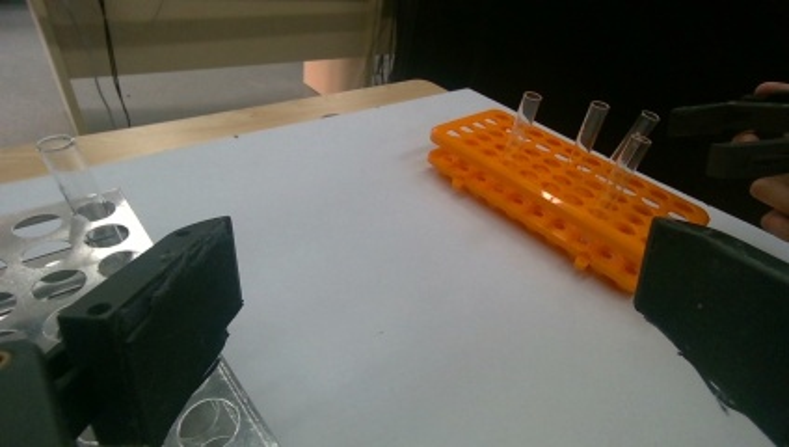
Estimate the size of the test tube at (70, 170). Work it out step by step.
Physical size ≈ 4.4 cm
Opposite edges: (51, 136), (98, 218)
Size in the image = sqrt((98 - 51)^2 + (218 - 136)^2) = 95 px
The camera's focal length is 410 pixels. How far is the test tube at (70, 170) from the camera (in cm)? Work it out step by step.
Distance = focal length * physical size / size in the image = 410 * 4.4 / 95 = 19.0 cm
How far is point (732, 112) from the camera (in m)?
0.307
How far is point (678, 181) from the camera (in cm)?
96.4
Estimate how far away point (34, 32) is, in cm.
237.8
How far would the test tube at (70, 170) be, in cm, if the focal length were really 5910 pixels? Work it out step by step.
Distance = focal length * physical size / size in the image = 5910 * 4.4 / 95 = 273.7 cm
